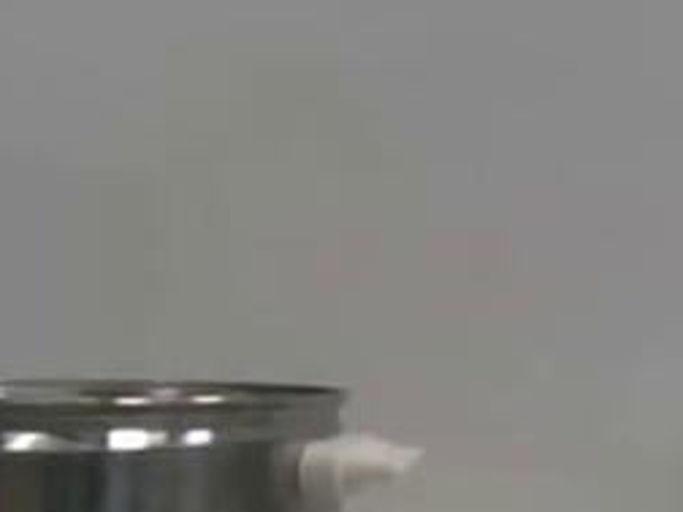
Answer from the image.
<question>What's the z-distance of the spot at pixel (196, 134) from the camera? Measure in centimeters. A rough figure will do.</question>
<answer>Looks like 80 centimeters.</answer>
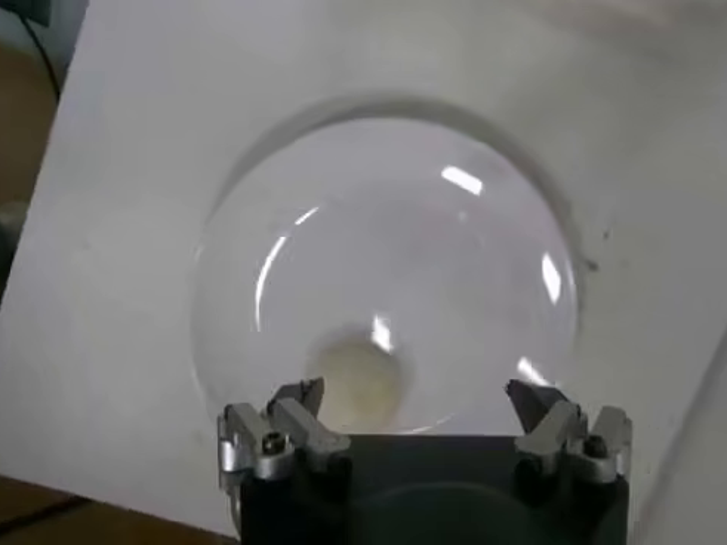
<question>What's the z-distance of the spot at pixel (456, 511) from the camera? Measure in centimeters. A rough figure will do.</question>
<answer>Looks like 13 centimeters.</answer>
